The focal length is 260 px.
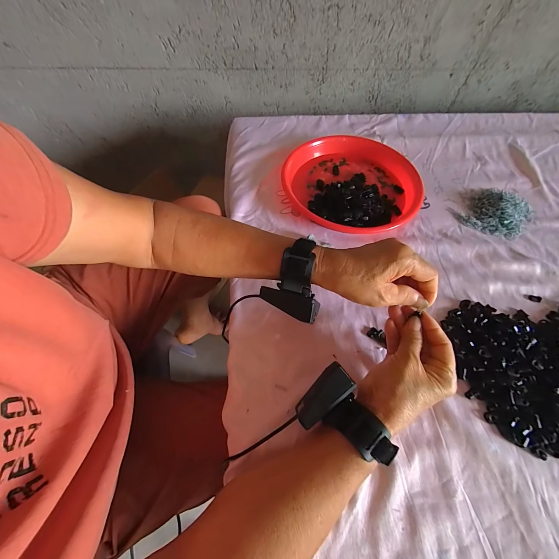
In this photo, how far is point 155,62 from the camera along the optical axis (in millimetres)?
654

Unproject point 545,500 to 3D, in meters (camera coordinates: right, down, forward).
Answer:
(0.282, 0.234, 0.274)

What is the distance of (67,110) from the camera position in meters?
0.725

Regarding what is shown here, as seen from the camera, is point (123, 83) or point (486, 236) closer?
point (486, 236)

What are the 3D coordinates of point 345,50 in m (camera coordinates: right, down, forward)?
(0.173, -0.598, 0.676)

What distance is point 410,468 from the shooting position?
0.288m

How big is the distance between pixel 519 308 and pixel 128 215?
0.538 m

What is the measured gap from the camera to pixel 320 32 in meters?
0.637

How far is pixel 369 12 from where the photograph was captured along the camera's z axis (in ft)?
2.017

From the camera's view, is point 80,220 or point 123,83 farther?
point 123,83

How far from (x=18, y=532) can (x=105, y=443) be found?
3.58 inches

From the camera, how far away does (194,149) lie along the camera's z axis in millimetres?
853

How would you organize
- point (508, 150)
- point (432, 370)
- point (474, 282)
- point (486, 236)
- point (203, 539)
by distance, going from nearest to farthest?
point (203, 539) < point (432, 370) < point (474, 282) < point (486, 236) < point (508, 150)

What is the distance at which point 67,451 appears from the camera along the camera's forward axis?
0.204 m

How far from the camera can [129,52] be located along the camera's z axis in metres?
0.630

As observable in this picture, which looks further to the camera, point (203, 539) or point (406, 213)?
point (406, 213)

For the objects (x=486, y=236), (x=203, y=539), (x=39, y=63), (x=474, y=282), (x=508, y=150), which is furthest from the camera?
(x=39, y=63)

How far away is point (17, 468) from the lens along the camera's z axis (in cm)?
18.1

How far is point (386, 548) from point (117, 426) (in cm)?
29.6

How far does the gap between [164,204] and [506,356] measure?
46.9 cm

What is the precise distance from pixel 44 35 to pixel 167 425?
0.884m

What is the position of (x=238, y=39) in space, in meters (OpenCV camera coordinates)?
(-0.099, -0.588, 0.634)

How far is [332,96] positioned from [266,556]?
96.6 cm
